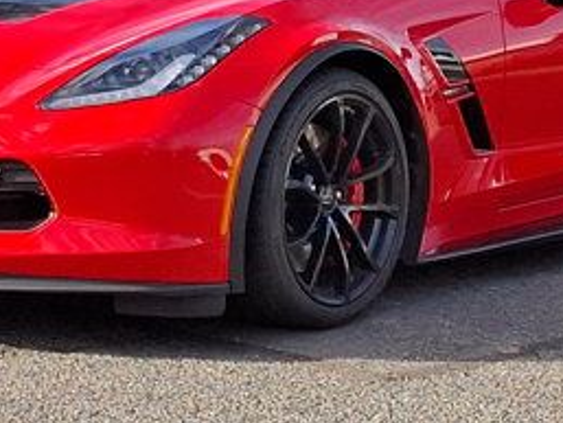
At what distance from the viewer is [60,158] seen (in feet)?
18.2

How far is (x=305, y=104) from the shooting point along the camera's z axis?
19.2 ft

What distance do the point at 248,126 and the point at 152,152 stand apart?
0.92 feet

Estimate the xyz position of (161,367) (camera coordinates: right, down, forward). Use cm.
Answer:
(-29, 37, 556)

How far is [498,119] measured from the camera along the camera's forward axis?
6.53 meters

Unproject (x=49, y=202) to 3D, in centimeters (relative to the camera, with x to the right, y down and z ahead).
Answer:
(-56, -2, 558)

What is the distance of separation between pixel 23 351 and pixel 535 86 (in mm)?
1847

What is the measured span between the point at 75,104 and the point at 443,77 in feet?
3.95

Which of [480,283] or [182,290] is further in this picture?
[480,283]

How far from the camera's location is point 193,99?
562 centimetres

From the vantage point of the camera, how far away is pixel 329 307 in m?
6.01

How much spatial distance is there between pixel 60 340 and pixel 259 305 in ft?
1.69

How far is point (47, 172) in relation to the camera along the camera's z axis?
5542mm

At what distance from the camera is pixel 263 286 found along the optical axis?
5824mm

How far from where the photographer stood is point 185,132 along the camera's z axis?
5.59 metres

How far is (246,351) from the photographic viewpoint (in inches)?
227

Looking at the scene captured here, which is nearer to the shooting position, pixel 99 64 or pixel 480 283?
pixel 99 64

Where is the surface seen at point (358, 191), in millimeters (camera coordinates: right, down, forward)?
(203, -52, 6122)

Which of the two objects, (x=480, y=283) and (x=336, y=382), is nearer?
(x=336, y=382)

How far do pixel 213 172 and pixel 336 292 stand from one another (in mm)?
623

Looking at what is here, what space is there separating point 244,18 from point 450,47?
0.76m
